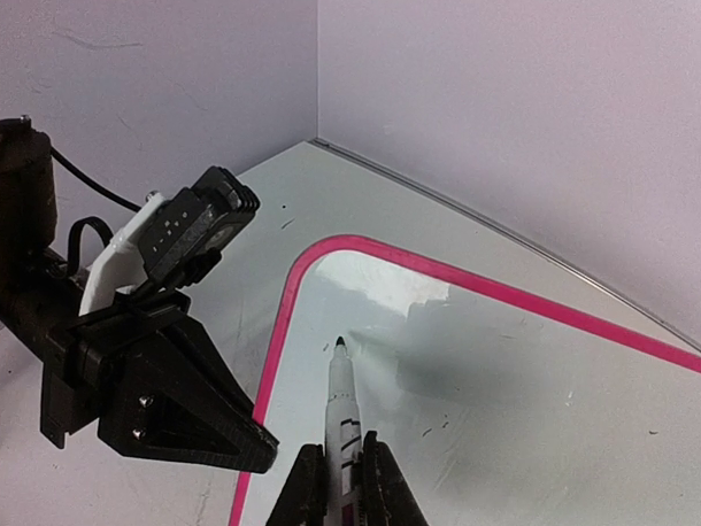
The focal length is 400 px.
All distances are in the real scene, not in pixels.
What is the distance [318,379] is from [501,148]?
483 millimetres

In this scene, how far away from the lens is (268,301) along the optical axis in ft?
1.459

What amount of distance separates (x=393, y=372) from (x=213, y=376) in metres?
0.085

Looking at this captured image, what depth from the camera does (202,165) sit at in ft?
1.938

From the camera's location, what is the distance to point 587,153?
438mm

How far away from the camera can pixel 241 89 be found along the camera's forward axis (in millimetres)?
573

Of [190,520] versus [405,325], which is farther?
[190,520]

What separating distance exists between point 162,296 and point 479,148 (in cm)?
49.5

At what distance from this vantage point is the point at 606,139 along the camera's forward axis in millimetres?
410

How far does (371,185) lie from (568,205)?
303 millimetres

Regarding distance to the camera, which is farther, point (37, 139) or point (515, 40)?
point (515, 40)

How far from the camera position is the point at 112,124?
0.431 m

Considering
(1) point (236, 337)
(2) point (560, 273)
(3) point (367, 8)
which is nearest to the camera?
(1) point (236, 337)

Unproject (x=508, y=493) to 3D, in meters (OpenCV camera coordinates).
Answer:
(0.066, 0.096, 0.137)

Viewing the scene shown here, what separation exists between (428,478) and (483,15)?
1.708 feet

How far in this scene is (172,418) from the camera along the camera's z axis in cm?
16.9

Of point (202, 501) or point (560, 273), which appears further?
point (560, 273)

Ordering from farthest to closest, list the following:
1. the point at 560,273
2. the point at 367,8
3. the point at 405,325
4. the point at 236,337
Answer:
the point at 367,8 > the point at 560,273 > the point at 236,337 > the point at 405,325

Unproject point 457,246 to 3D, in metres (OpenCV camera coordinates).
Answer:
(0.146, -0.023, 0.525)

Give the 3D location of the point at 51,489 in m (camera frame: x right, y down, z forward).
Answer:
(-0.286, 0.219, 0.260)

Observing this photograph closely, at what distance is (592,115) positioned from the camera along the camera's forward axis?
0.408m

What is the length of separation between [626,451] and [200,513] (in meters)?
0.315

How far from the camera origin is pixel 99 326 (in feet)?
0.476
